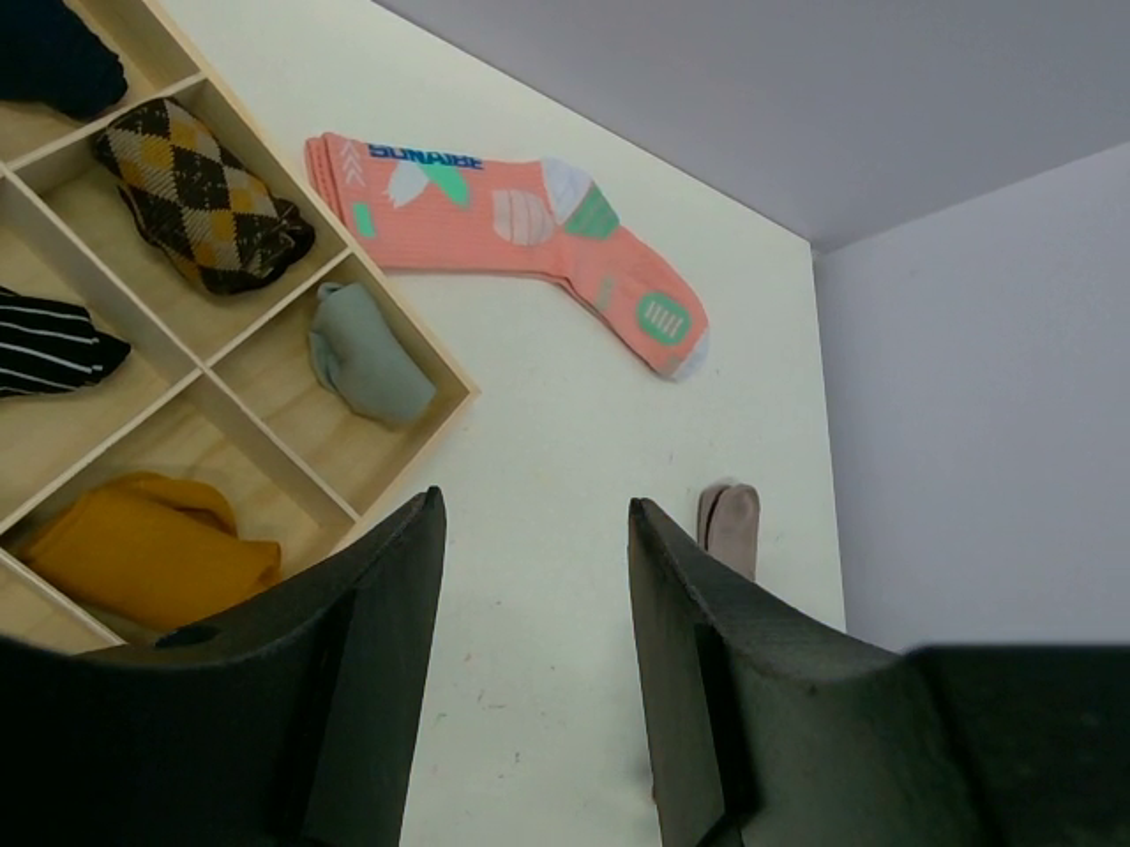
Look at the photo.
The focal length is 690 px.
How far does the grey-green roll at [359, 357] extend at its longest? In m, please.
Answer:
about 0.084 m
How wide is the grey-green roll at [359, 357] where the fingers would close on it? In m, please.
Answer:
about 0.053 m
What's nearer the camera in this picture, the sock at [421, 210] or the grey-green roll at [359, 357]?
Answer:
the grey-green roll
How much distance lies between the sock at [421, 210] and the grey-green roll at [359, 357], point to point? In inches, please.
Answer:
about 5.1 in
